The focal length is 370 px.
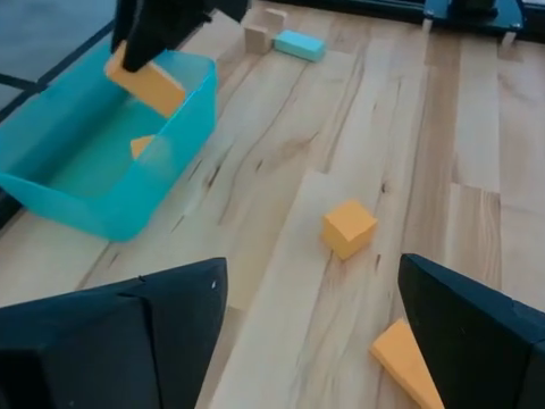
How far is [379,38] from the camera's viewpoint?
499mm

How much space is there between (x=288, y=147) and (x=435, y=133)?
0.508 feet

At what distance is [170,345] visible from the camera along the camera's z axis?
2.69 inches

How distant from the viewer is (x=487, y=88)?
0.428 m

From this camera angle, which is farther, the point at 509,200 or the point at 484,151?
the point at 484,151

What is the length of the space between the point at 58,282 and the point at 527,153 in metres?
0.442

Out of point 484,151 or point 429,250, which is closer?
point 429,250

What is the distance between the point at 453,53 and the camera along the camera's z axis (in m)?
0.473

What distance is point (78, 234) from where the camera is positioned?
31.2 cm

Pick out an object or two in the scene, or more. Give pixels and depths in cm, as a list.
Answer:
- orange cube (350,225): 27.8 cm
- orange block (407,358): 23.2 cm

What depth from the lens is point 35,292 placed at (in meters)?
0.280

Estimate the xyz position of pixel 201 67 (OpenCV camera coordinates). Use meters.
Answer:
(-0.068, -0.132, 0.357)

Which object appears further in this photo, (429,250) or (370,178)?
(370,178)

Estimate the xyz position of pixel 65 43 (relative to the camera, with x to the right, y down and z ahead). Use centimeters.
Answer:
(-117.8, -91.3, 210.5)

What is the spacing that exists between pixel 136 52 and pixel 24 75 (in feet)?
6.854

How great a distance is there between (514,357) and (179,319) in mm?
60

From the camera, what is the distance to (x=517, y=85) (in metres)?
0.430

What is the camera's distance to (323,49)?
46.5 centimetres
